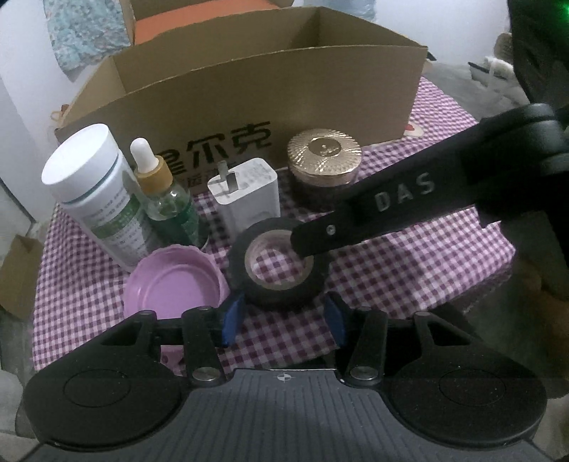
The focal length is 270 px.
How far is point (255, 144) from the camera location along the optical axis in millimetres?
202

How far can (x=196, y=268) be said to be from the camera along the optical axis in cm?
17.4

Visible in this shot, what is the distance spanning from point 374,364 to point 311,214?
5.90 inches

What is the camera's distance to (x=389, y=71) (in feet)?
0.593

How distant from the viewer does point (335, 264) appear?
181 mm

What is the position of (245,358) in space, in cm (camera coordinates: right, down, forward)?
(-2.5, 7.5, 14.7)

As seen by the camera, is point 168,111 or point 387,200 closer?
point 387,200

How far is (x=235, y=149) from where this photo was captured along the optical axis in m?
0.198

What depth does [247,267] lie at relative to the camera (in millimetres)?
170

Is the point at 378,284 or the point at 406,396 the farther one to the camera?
the point at 378,284

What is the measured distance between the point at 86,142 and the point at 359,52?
19.0 centimetres

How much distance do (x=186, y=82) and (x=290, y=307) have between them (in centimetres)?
15.5

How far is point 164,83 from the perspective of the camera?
0.131 m

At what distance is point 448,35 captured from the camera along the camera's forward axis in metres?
1.368

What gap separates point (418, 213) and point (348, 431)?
5.9 cm

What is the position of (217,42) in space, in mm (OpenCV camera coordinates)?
(-90, -253, 276)

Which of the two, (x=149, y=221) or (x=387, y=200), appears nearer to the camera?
(x=387, y=200)

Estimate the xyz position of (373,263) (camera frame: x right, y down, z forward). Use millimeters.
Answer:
(61, 21, 180)

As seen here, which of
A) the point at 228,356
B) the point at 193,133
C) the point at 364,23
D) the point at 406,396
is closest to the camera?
the point at 406,396

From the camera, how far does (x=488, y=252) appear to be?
177mm

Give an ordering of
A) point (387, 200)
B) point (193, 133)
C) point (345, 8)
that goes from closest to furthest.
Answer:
point (387, 200), point (193, 133), point (345, 8)

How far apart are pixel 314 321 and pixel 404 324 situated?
0.078 metres

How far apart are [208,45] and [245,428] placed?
1.248ft
